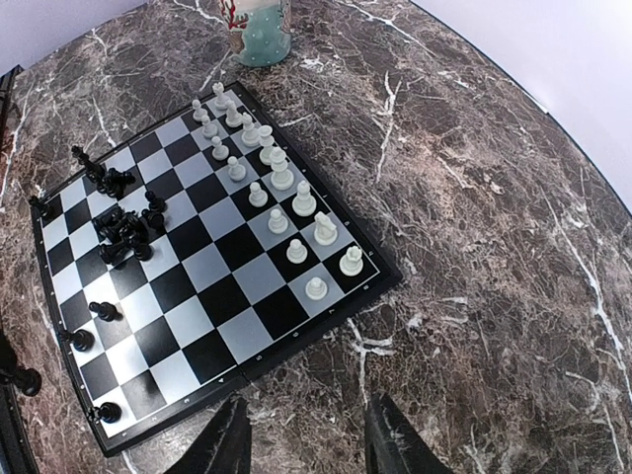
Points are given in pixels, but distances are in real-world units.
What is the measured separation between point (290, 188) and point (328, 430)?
19.9 centimetres

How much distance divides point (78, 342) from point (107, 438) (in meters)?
0.082

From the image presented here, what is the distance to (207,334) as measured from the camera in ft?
0.788

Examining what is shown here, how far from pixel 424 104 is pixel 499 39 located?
0.206 meters

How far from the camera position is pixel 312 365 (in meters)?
0.245

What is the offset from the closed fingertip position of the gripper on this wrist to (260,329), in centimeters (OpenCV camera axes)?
(-3.5, 1.5, 14.8)

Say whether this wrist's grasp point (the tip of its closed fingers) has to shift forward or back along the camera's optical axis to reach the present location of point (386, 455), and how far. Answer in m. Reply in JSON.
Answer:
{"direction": "back", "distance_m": 0.021}

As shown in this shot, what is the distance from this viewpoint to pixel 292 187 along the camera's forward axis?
0.289 m

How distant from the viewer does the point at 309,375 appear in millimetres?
242

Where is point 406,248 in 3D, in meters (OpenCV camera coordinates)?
(0.085, 0.009, 0.282)

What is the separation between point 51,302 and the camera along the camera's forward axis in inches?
9.84

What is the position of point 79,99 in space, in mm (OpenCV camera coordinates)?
(-332, -202, 389)

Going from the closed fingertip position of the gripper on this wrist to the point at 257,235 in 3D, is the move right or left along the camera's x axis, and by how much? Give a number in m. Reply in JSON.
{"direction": "left", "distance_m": 0.041}

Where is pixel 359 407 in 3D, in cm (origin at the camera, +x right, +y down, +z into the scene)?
(4.0, 12.7, 23.0)

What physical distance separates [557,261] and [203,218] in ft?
1.104

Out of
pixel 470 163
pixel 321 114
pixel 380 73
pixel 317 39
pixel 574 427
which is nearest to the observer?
pixel 574 427

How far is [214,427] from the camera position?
0.237 ft

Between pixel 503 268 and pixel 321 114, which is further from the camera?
pixel 321 114

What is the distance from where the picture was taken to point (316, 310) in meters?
0.246

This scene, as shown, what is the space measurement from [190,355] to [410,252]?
19.7 centimetres

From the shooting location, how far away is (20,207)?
315 mm

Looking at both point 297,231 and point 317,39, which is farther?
point 317,39

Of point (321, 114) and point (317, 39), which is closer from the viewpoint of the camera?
point (321, 114)

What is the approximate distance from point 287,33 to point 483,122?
0.257 meters

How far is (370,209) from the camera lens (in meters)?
0.298

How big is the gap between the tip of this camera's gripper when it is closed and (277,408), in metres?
0.159

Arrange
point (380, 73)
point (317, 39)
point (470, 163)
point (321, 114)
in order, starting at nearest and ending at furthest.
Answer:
point (470, 163)
point (321, 114)
point (380, 73)
point (317, 39)
